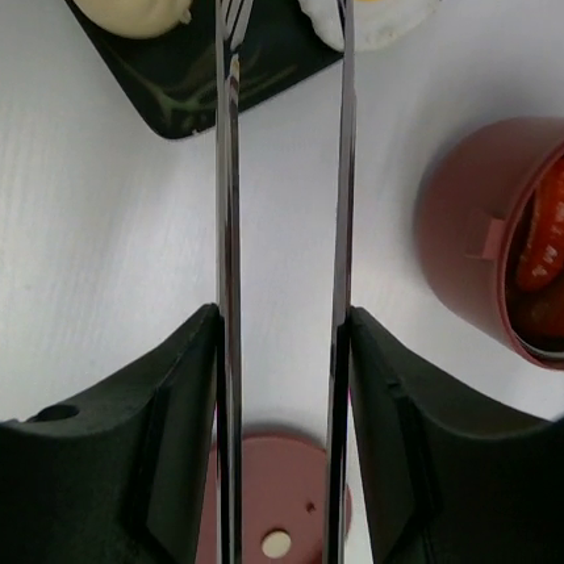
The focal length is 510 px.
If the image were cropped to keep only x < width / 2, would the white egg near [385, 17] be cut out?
Yes.

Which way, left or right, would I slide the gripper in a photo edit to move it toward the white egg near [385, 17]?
Right.

